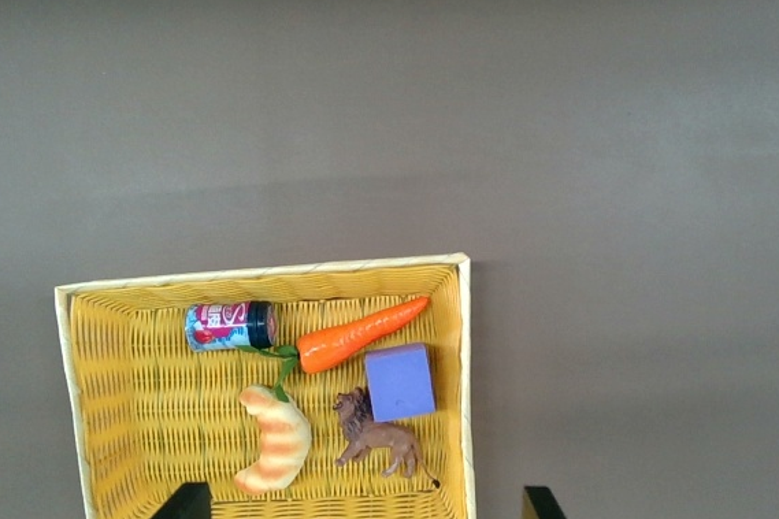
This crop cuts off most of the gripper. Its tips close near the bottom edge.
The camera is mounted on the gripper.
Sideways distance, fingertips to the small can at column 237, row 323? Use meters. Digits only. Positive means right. -0.149
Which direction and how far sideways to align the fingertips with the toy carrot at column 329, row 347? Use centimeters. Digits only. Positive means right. -6.3
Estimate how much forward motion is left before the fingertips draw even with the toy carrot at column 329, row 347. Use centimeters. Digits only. 36.3
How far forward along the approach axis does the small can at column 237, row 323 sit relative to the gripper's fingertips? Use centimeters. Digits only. 35.0
